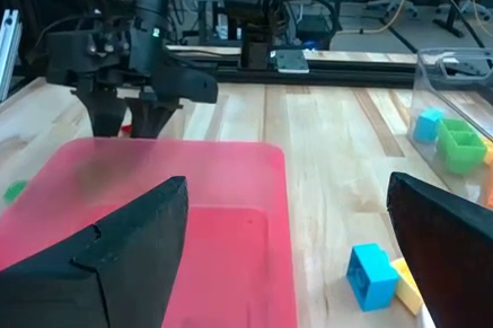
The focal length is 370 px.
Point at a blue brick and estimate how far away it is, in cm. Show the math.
Location: (371, 276)
Edge pixels: (357, 246), (387, 305)
Size in pixels = sqrt((387 - 357)^2 + (305 - 246)^2) = 66 px
Real size: about 4.5 cm
Distance = focal length * real size / size in pixels = 370 * 4.5 / 66 = 25.2 cm
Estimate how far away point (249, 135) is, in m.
0.460
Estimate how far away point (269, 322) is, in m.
0.248
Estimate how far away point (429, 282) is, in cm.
8.6
